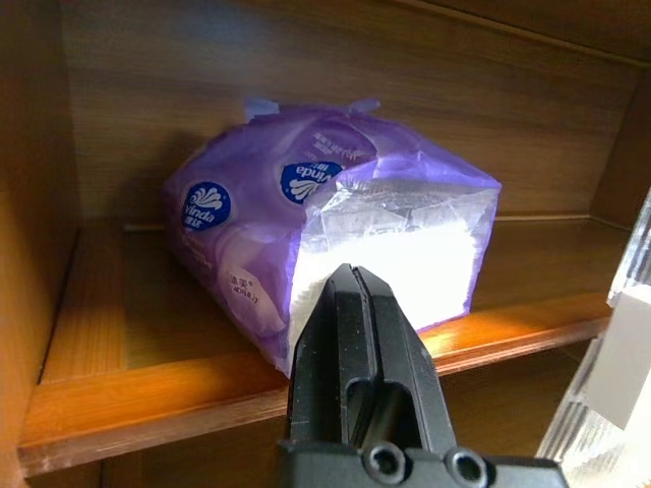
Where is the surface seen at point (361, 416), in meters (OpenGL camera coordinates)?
(0.006, -0.031, -0.072)

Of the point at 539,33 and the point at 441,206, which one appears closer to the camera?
the point at 441,206

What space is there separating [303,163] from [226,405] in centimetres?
8.2

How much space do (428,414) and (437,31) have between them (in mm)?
363

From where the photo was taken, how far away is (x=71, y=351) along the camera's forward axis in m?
0.14

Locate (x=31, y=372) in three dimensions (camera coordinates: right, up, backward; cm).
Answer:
(-9.2, -4.0, -12.4)

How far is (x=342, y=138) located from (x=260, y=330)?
0.07 m

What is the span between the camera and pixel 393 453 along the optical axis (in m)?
0.06

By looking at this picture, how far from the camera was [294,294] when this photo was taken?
4.32 inches

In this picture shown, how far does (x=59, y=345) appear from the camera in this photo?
14.7cm

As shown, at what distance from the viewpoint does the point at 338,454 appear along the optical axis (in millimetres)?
57

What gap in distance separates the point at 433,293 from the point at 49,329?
0.477 feet

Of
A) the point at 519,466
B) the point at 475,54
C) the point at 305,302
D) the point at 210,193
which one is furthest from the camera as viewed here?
the point at 475,54

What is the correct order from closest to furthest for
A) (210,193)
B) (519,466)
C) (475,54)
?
(519,466) < (210,193) < (475,54)

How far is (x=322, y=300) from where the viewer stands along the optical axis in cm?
9.6

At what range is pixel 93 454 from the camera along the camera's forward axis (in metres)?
0.11

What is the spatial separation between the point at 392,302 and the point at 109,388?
0.10 meters

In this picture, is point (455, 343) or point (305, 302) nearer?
point (305, 302)

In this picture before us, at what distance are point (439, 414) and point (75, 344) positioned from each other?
0.14 meters

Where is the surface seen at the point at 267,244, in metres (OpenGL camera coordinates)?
(-0.017, 0.000, -0.115)

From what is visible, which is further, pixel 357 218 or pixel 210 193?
pixel 210 193

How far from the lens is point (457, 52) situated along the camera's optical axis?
1.195ft

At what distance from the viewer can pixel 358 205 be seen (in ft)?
0.38
